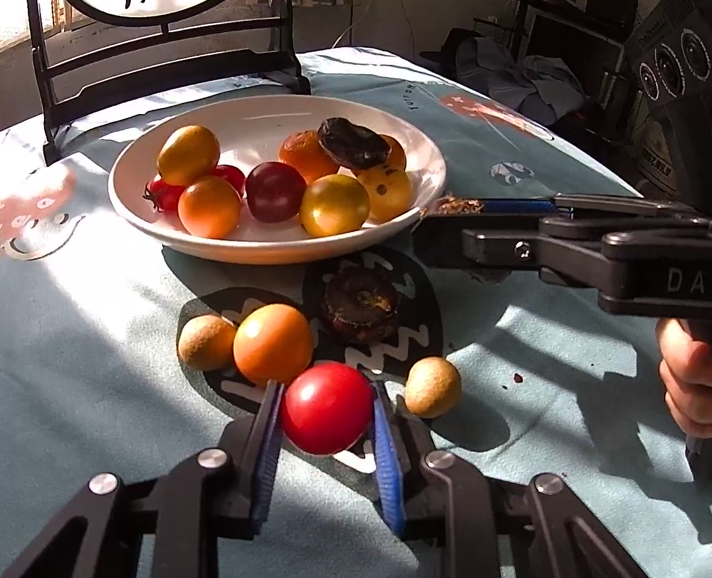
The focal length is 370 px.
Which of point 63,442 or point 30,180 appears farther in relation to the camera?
point 30,180

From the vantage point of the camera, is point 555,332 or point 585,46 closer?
point 555,332

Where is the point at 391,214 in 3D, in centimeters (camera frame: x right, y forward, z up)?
(2.3, 22.9, 4.7)

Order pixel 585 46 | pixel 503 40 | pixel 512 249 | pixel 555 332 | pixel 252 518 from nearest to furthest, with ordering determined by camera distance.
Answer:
1. pixel 252 518
2. pixel 512 249
3. pixel 555 332
4. pixel 585 46
5. pixel 503 40

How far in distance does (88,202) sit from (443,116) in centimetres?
39.8

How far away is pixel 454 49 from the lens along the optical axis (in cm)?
100.7

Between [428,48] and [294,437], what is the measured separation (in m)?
1.525

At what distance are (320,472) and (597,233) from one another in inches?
5.23

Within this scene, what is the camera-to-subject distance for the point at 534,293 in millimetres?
219

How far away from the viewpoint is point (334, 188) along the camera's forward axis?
0.200 metres

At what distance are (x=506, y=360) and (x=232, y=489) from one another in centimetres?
16.1

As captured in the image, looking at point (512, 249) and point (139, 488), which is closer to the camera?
point (139, 488)

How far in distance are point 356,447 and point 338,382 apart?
5.5cm

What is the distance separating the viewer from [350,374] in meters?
0.113

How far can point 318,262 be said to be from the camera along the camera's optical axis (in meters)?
0.217

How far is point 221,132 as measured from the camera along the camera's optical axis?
315mm

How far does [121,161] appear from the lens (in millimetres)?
228

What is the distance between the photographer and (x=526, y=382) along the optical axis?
0.177m

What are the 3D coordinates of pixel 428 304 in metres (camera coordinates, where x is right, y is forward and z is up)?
(0.042, 0.209, -0.009)

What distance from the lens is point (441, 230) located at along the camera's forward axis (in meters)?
0.123

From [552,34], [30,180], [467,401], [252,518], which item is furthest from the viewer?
[552,34]

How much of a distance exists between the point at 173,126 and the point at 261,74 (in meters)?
0.310

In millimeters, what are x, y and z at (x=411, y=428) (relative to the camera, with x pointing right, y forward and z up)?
(16, 94, -38)
